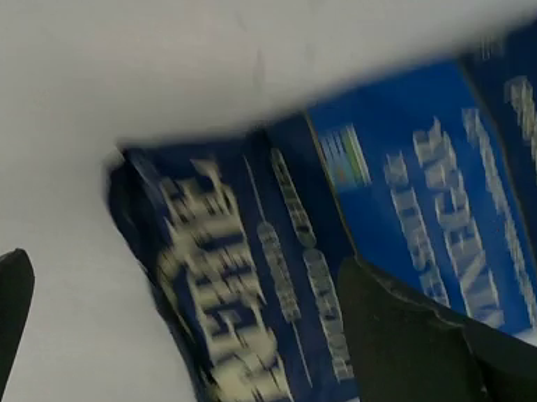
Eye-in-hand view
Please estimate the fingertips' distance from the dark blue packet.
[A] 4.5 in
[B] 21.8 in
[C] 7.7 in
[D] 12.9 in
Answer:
A
